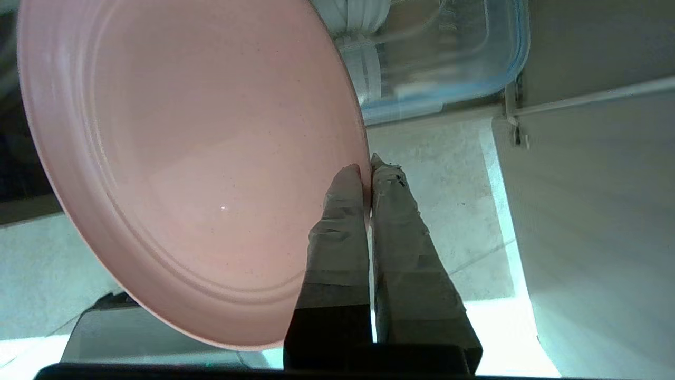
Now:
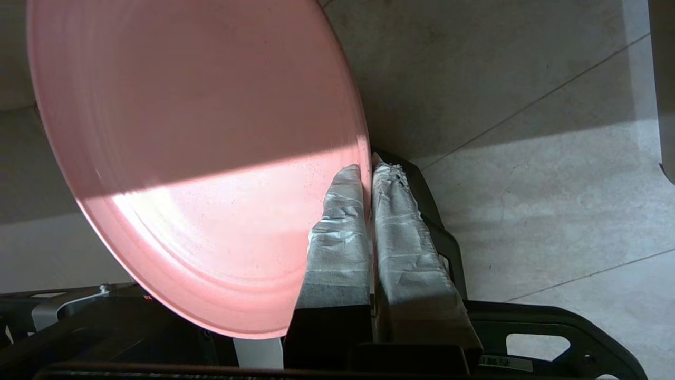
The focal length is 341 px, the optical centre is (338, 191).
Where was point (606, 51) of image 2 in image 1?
[491, 246]
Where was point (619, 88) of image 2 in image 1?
[502, 273]
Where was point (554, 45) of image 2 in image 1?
[455, 236]
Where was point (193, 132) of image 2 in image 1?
out of view
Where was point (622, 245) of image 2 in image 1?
out of view
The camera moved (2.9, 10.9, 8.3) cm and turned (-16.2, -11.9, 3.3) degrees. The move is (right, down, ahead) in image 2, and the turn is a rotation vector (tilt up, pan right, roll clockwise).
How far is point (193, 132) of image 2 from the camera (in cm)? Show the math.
Same point in image 1: out of view, so can't triangulate
Depth by eye ≈ 17.9 cm
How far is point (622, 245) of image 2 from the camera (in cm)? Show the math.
Same point in image 1: out of view, so can't triangulate
Depth by eye ≈ 57.7 cm
